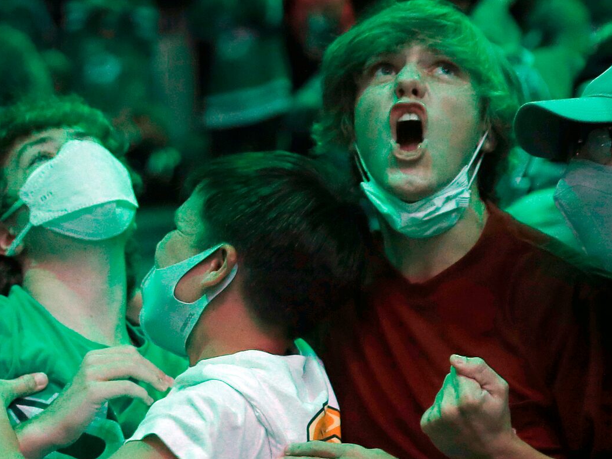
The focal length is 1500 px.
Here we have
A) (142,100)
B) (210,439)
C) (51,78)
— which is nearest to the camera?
(210,439)

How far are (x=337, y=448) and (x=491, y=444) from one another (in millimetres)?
178

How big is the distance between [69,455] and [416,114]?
680mm

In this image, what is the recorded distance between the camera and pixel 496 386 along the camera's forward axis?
1687 millimetres

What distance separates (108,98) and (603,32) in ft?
24.6

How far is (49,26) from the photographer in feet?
39.1

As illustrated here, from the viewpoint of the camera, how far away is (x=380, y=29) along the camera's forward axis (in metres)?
2.20

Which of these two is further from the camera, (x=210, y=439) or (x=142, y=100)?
(x=142, y=100)

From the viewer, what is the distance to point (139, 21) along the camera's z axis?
37.7 ft

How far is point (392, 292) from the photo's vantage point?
212 centimetres

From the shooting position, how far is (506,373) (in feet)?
6.58

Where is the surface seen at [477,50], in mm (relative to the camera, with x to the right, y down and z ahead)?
(252, -263, 2210)

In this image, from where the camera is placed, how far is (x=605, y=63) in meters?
2.79

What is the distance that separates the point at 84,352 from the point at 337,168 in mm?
490

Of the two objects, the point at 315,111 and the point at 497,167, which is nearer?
the point at 497,167

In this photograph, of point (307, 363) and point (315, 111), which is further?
point (315, 111)

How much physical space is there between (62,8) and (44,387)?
14.9m

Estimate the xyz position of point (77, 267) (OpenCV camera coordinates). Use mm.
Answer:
(-333, 56, 2195)

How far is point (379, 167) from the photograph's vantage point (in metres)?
2.12

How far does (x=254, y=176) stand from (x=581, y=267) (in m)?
0.49

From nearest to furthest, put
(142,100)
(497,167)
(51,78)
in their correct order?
(497,167) < (51,78) < (142,100)

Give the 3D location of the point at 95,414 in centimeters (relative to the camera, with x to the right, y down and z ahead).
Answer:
(-26, 23, 188)

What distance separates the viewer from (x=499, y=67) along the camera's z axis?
93.8 inches
